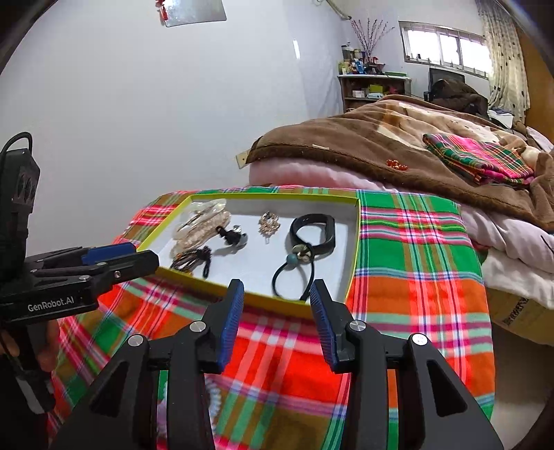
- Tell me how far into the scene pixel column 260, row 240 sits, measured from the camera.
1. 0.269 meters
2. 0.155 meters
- 1
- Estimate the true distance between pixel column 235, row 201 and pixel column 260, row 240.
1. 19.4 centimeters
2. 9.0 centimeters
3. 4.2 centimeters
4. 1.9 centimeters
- 2
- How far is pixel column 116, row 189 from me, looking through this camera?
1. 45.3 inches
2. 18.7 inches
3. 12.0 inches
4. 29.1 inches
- 4
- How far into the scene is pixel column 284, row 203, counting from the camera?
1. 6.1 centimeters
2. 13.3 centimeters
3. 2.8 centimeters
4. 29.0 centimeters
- 4
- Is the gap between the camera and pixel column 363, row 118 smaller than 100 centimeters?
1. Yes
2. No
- 1
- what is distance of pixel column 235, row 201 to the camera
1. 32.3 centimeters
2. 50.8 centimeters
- 1
